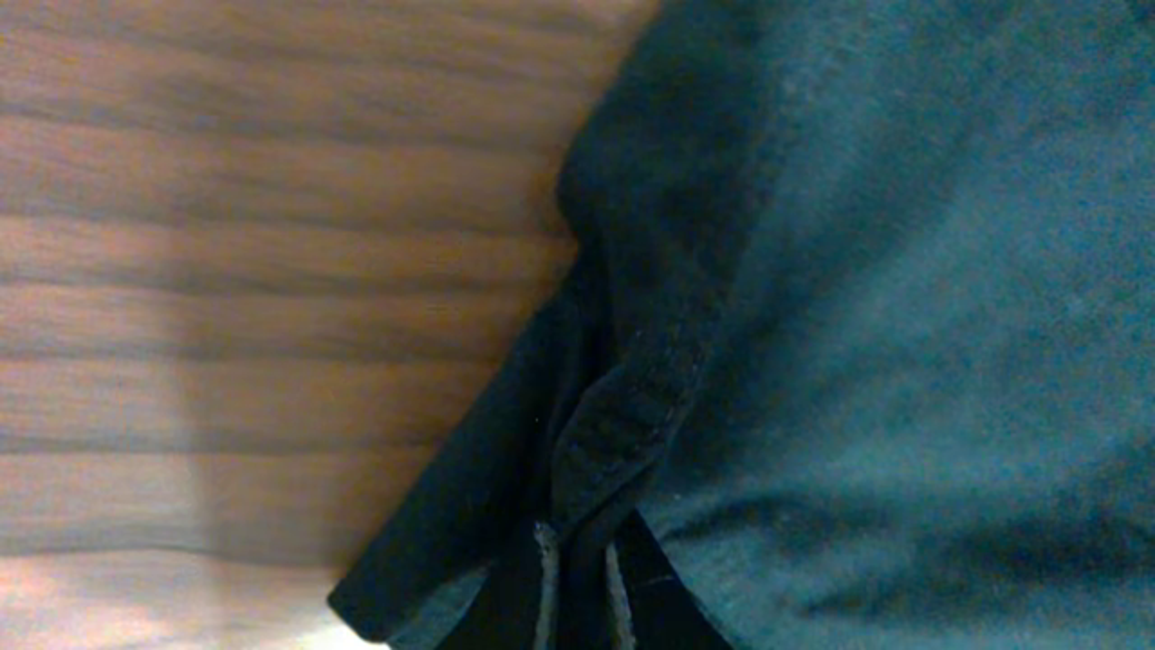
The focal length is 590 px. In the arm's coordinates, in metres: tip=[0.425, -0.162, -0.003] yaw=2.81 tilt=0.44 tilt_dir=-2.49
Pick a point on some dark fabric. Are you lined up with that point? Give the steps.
Dark fabric: at (827, 369)
Going straight down, the gripper lands at: (578, 533)
Error right in the picture ≈ 0.050 m
Error up in the picture ≈ 0.025 m
Picture right, in the arm's axes = (cos(yaw), sin(yaw)) = (cos(2.81), sin(2.81)) = (-0.946, 0.326)
Picture up, in the arm's axes = (-sin(yaw), cos(yaw)) = (-0.326, -0.946)
Move = error right × picture right + error up × picture up = 0.050 × (-0.946, 0.326) + 0.025 × (-0.326, -0.946) = (-0.055, -0.007) m
Goal = tip + move = (0.425, -0.162) + (-0.055, -0.007) = (0.370, -0.169) m
Length of the move = √((-0.055)² + (-0.007)²) = 0.055 m
Lined up (within 0.02 m)? 0.055 ≥ 0.02, so no
